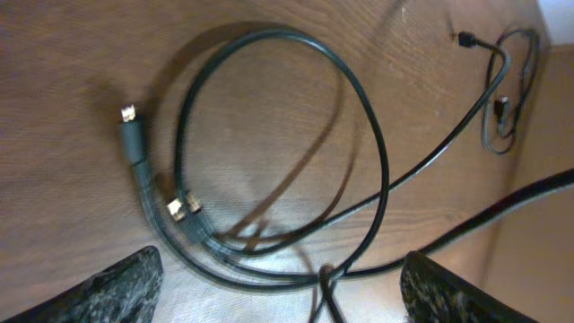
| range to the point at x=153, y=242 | 15.6 cm |
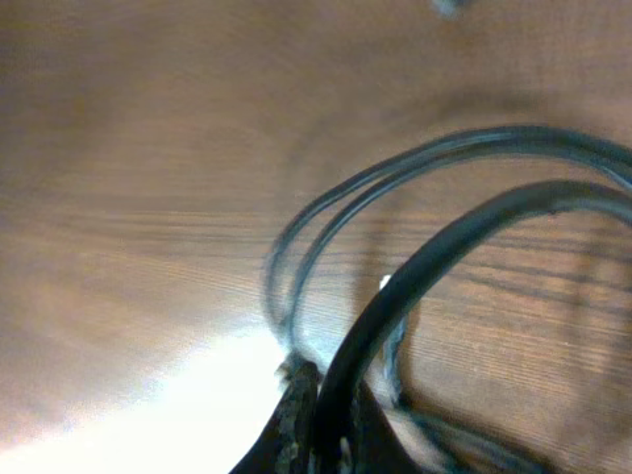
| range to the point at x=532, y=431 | 19.3 cm |
